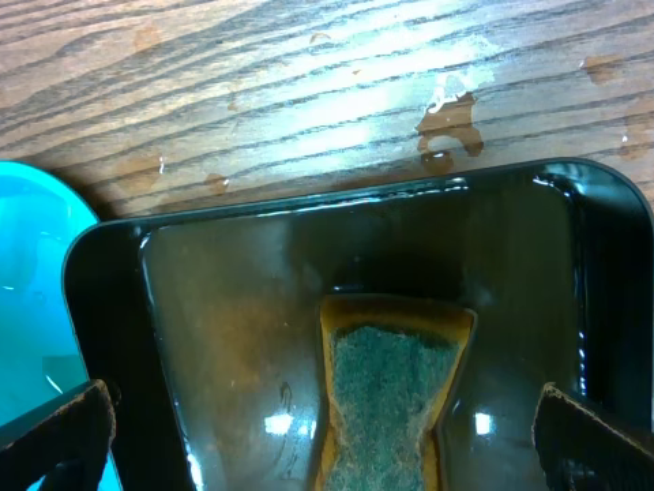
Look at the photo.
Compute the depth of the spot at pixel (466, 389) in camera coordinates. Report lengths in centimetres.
About 17.9 cm.
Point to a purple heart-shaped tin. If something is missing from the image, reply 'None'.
None
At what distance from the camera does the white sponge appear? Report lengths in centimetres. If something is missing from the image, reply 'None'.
None
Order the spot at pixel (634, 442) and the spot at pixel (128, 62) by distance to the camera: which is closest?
The spot at pixel (634, 442).
